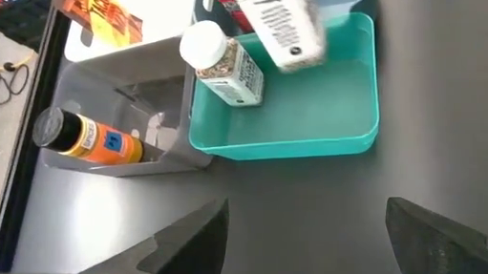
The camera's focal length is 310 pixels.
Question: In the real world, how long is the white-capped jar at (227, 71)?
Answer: Around 11.1 cm, longest side.

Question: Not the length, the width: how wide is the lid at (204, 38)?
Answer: About 4.4 cm across.

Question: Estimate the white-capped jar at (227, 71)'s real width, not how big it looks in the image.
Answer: Roughly 5.2 cm.

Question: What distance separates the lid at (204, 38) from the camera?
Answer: Somewhere near 28.7 cm.

